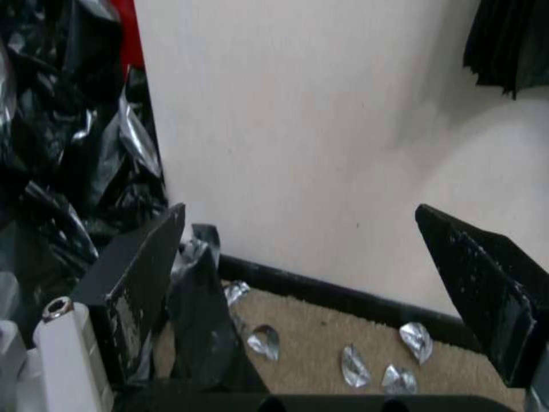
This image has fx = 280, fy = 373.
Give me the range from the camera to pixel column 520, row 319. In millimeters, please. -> 73 mm
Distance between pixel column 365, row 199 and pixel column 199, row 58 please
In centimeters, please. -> 30.6 cm
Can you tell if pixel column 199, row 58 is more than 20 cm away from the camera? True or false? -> true
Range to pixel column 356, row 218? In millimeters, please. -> 473 mm
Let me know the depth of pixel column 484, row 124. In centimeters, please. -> 35.9 cm
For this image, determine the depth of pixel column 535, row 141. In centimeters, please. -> 35.3 cm
